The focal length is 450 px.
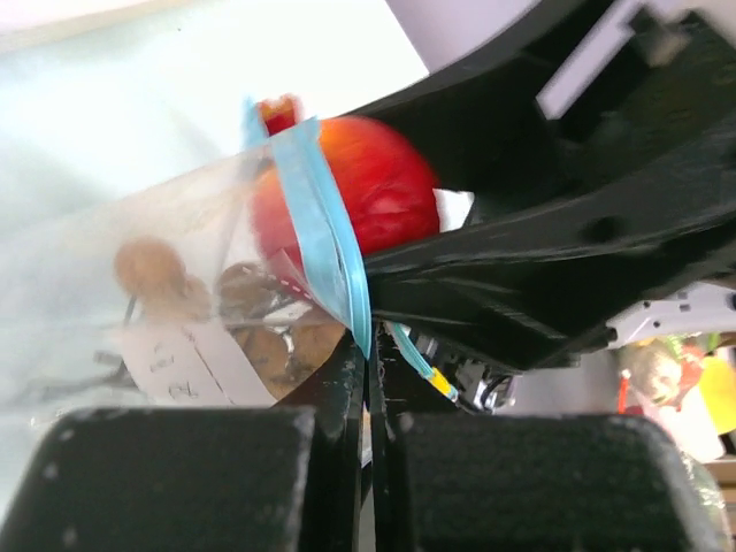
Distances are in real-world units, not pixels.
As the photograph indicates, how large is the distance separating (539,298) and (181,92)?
0.30m

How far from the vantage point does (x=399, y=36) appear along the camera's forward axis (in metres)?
0.57

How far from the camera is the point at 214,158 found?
333 millimetres

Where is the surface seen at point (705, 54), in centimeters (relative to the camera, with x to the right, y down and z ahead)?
(9.8, -6.3, 13.1)

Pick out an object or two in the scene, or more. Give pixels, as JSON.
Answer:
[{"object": "zip-top bag", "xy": [174, 289]}]

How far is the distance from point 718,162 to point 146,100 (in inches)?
12.59

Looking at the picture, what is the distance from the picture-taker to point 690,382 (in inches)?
31.31

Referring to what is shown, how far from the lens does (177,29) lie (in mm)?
336

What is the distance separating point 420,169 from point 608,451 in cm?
12.2

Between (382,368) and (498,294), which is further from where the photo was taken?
(498,294)

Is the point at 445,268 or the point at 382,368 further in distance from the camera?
the point at 445,268

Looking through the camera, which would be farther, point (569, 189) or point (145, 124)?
point (145, 124)

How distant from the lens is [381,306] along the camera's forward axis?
0.14 metres

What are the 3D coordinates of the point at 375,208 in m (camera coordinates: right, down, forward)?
(0.002, -0.019, 0.133)

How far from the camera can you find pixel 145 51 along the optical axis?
0.31 metres

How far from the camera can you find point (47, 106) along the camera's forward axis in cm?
25.9

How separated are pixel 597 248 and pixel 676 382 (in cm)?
83.1

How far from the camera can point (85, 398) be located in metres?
0.25
